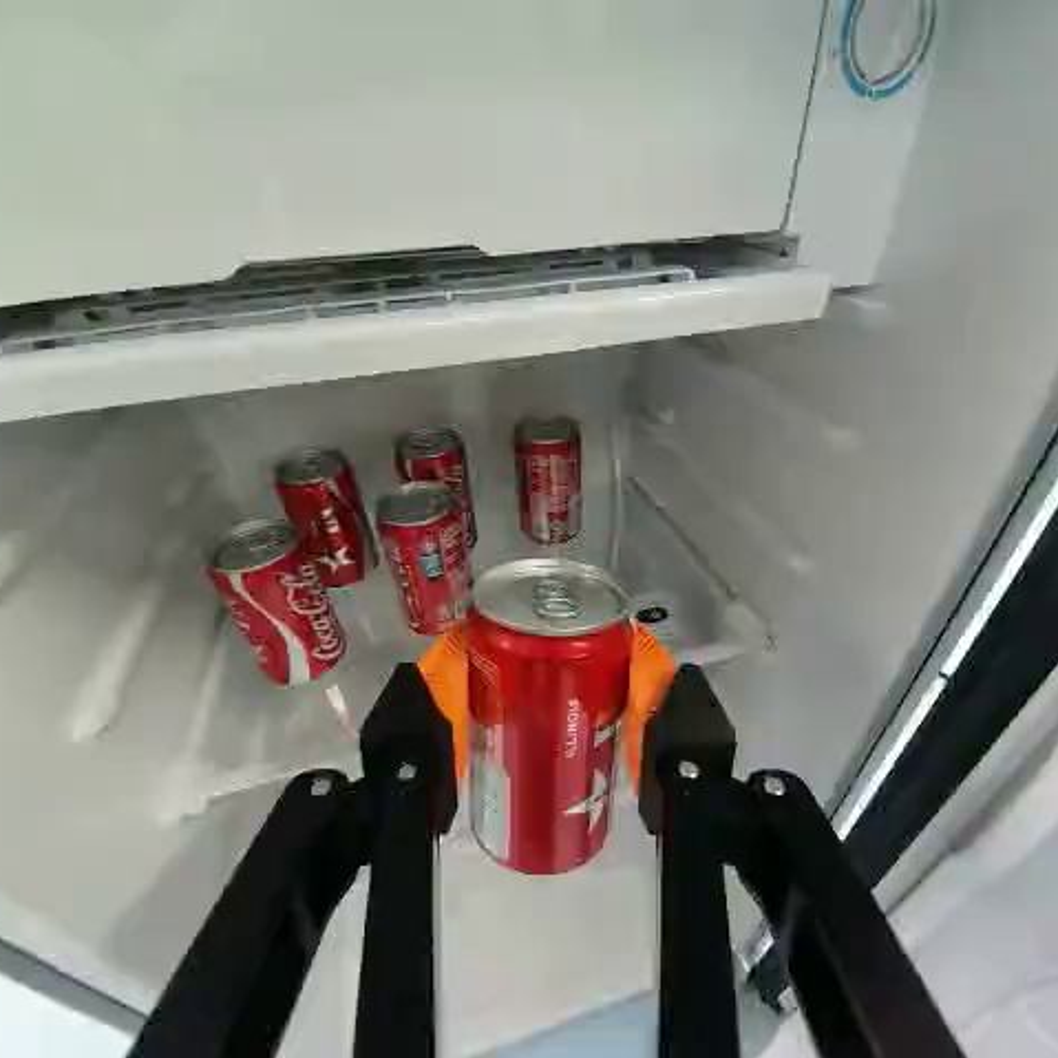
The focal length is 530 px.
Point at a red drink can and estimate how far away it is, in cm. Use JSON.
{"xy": [544, 440], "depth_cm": 47.3}
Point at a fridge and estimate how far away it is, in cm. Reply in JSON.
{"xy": [820, 252], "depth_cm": 21.9}
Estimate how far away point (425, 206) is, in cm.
16.6
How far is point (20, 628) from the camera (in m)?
0.23
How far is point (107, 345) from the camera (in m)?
0.16
